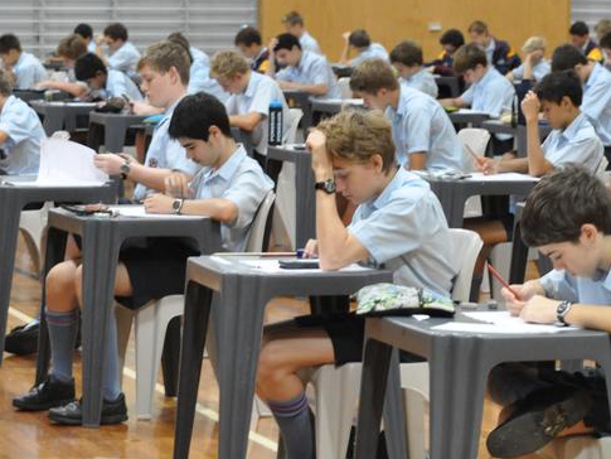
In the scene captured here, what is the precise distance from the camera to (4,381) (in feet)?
24.8

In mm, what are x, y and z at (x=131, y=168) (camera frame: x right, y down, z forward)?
(-608, -214, 7242)

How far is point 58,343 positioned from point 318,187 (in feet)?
5.93

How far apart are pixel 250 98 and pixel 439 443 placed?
783 centimetres

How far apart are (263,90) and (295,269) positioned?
649 cm

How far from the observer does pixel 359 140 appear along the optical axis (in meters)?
5.23

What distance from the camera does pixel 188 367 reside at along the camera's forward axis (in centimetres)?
557

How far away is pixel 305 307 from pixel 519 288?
4.66 m

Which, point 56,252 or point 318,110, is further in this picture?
point 318,110

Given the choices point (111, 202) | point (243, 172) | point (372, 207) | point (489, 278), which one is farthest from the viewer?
point (489, 278)

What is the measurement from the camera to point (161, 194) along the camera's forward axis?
6778 millimetres

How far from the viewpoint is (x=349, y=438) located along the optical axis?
18.1 feet

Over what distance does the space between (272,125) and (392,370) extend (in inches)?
246

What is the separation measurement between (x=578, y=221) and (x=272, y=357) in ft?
3.89

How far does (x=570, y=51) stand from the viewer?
40.5 feet

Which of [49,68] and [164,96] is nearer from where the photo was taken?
[164,96]

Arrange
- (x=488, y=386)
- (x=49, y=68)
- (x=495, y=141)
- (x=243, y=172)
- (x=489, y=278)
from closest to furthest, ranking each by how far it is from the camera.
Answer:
(x=488, y=386)
(x=243, y=172)
(x=489, y=278)
(x=495, y=141)
(x=49, y=68)

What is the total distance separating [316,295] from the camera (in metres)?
5.40

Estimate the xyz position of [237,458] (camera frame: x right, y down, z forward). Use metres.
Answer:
(-0.17, 0.57, 5.17)

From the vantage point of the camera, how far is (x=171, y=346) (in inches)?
287

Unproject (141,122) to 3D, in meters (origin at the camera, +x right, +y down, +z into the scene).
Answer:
(-0.98, -0.64, 12.43)

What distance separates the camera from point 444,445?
412 cm

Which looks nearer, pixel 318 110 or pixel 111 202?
pixel 111 202
